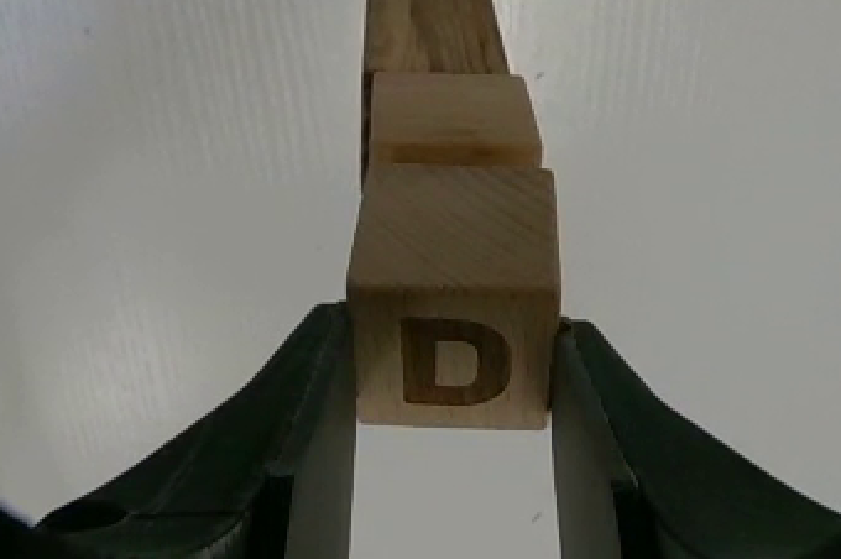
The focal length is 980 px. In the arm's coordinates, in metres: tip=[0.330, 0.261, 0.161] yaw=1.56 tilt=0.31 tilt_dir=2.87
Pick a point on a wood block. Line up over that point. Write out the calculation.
Wood block: pixel (456, 275)
Going straight down, the gripper lands at: (452, 336)
Gap right in the image ≈ 0.001 m
Gap up in the image ≈ 0.016 m
Image right, in the arm's axes = (cos(yaw), sin(yaw)) = (cos(1.56), sin(1.56)) = (0.011, 1.000)
Image up, in the arm's axes = (-sin(yaw), cos(yaw)) = (-1.000, 0.011)
Move = gap right × image right + gap up × image up = 0.001 × (0.011, 1.000) + 0.016 × (-1.000, 0.011) = (-0.016, 0.001) m
New position = tip + move = (0.330, 0.261) + (-0.016, 0.001) = (0.314, 0.262) m
Length of the move = √((-0.016)² + 0.001²) = 0.016 m
Lined up to begin with (within 0.02 m)? 0.016 < 0.02, so yes
